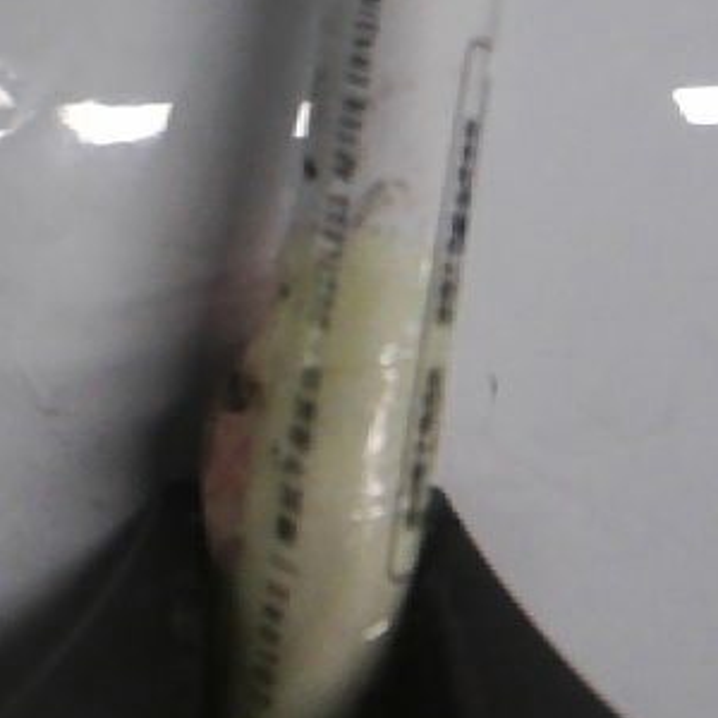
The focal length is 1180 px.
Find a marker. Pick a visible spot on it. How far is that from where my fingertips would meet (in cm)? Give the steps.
Where the fingertips would meet: pixel (301, 570), depth ≈ 11.6 cm
Marker: pixel (321, 451), depth ≈ 8.9 cm
Forward = object depth - fingertip depth = 8.9 - 11.6 = -2.7 cm
Right of the fingertips ≈ 0.2 cm
Down from the fingertips ≈ -1.7 cm
Distance = sqrt(forward^2 + right^2 + down^2) = sqrt((-2.7)^2 + 0.2^2 + (-1.7)^2) = 3.2 cm
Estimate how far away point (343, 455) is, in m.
0.089
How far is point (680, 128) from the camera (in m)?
0.127
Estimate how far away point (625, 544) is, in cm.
13.5
